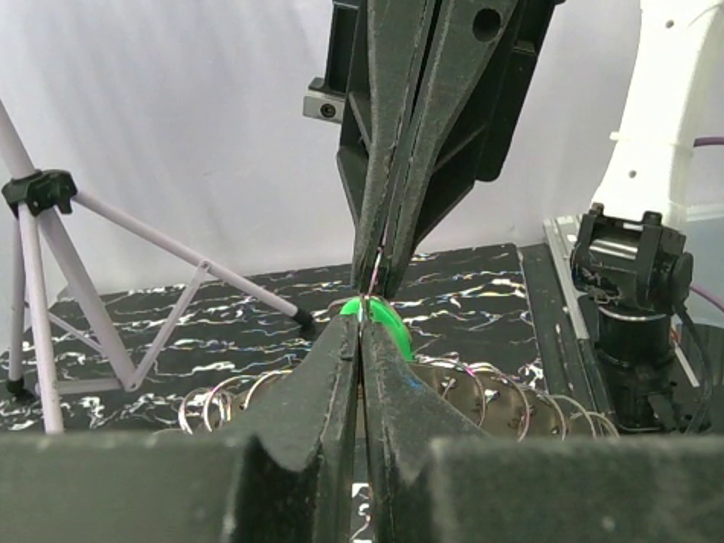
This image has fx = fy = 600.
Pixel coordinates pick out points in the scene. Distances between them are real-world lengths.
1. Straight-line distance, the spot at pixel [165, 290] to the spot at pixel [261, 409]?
approximately 83.9cm
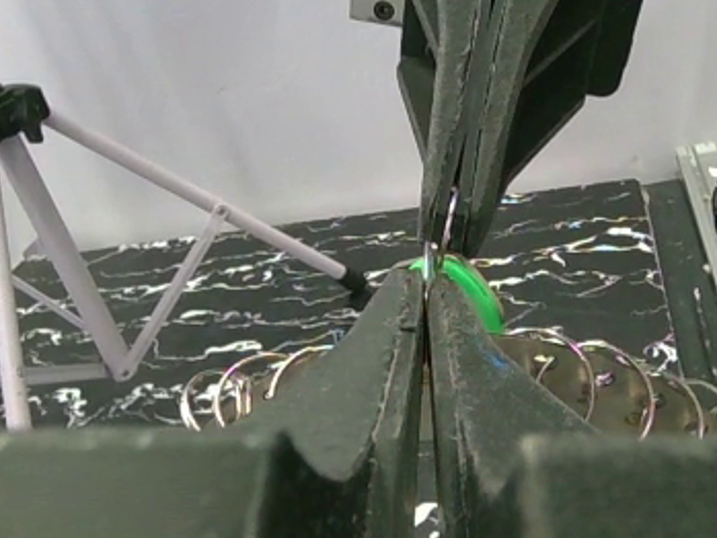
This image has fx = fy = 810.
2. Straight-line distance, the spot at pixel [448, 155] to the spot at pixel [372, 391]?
approximately 7.8cm
